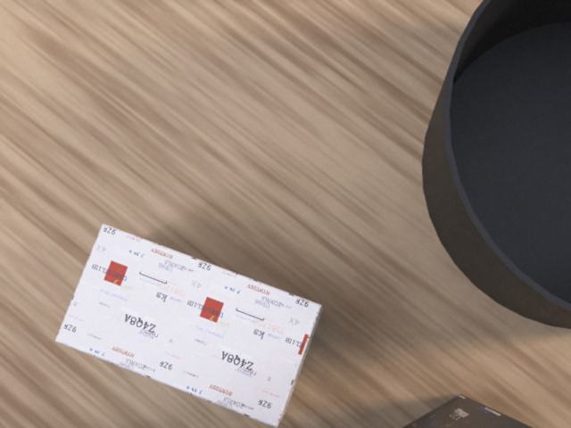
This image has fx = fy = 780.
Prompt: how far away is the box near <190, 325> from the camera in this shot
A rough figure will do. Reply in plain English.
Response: Depth: 40 cm.

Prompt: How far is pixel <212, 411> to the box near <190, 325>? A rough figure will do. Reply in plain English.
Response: Best guess: 9 cm.

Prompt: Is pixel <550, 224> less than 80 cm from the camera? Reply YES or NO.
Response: YES

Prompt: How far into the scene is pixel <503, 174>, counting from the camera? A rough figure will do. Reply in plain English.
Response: It's roughly 48 cm from the lens.

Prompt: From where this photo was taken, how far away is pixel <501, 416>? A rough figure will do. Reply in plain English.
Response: Around 34 cm.

